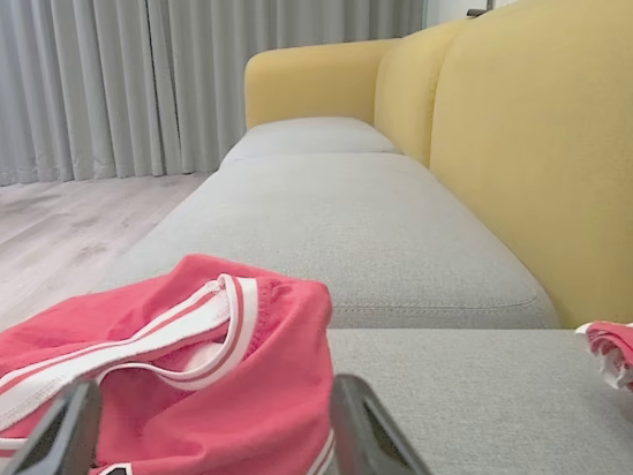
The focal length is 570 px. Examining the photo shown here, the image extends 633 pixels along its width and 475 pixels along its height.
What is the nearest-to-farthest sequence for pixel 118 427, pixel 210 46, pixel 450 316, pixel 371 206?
pixel 118 427
pixel 450 316
pixel 371 206
pixel 210 46

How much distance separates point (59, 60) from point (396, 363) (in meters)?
3.78

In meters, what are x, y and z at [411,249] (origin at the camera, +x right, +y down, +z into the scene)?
(0.116, 0.018, 0.762)

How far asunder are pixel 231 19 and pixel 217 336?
3.61 metres

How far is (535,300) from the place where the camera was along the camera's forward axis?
2.230 feet

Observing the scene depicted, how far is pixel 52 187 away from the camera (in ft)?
11.42

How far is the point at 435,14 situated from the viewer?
324.1cm

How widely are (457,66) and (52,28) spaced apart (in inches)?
117.64

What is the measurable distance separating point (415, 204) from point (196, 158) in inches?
115.40

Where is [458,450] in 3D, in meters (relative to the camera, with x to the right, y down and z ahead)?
(0.077, 0.115, 0.311)

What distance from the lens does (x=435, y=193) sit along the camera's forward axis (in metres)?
1.13

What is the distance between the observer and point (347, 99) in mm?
2847

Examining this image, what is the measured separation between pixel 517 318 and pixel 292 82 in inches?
94.52

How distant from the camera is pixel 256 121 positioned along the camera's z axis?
9.786 ft

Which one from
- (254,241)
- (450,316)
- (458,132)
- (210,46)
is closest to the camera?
(450,316)

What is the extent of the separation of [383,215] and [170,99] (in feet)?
9.95

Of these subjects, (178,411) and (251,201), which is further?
(251,201)

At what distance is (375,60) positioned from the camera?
2.80 m

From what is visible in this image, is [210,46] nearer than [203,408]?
No

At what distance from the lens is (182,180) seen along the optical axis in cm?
352.3

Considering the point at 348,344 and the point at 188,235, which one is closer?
the point at 348,344

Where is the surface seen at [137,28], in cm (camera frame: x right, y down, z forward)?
(-107.9, -125.3, 356.6)

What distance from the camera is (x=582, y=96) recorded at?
78.2 centimetres
